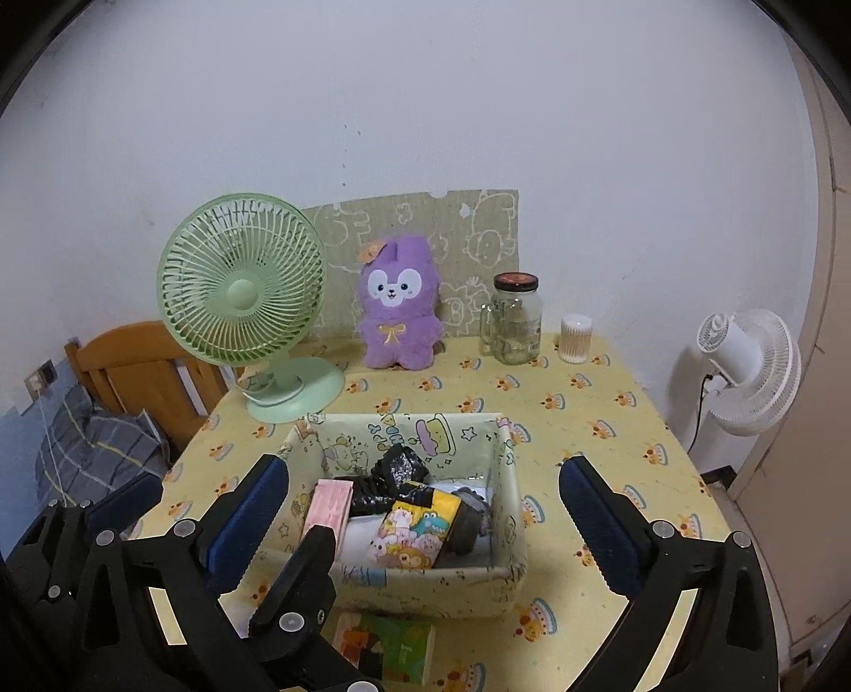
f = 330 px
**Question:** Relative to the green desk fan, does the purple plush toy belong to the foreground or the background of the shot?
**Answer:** The background

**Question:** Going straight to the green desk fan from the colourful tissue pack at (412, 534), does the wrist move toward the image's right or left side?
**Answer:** Left

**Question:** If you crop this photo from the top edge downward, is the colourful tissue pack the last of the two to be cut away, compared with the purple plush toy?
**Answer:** Yes

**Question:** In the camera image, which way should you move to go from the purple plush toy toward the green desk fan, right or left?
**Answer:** Left

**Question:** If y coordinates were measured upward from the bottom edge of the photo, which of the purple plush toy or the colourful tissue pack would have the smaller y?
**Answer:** The colourful tissue pack

